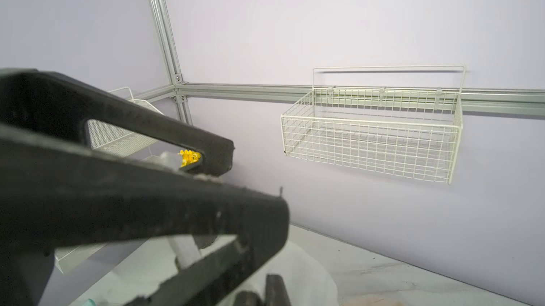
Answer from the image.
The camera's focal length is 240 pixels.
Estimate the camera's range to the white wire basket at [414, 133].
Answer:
48.1 cm
